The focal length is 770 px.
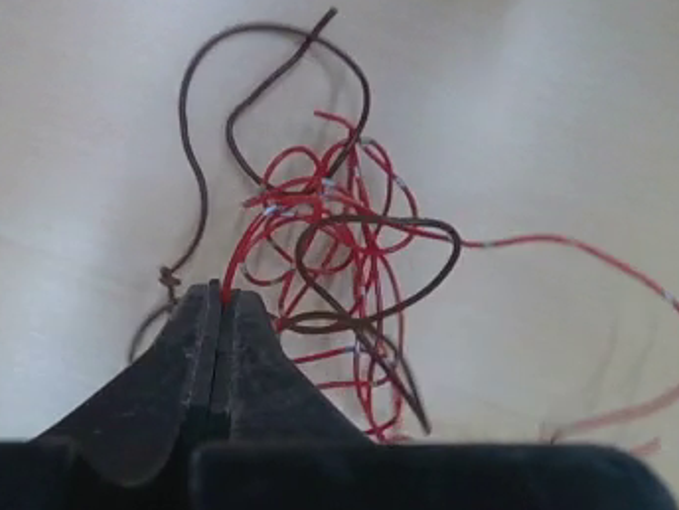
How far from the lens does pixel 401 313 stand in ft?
0.755

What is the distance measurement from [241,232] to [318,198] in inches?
0.94

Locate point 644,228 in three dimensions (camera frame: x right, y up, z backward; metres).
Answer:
(0.091, 0.008, -0.242)

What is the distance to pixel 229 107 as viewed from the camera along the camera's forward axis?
0.215 meters

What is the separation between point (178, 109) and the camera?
0.212 m

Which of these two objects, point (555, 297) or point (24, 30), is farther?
point (555, 297)

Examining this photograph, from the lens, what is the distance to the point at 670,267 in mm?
245

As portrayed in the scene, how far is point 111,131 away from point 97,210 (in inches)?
0.88

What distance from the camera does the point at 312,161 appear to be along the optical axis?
0.221 m

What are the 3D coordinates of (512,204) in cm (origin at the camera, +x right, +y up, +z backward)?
(5.0, 1.5, -23.4)

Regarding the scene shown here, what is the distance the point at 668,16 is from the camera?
23.7 cm

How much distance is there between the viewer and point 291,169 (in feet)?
0.722

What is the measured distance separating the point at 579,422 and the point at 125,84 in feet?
0.549

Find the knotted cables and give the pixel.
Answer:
(320, 238)

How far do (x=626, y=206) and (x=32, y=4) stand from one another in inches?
7.18

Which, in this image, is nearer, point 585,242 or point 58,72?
point 58,72

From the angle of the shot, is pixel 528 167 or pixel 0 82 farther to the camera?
pixel 528 167

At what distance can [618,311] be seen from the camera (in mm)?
243
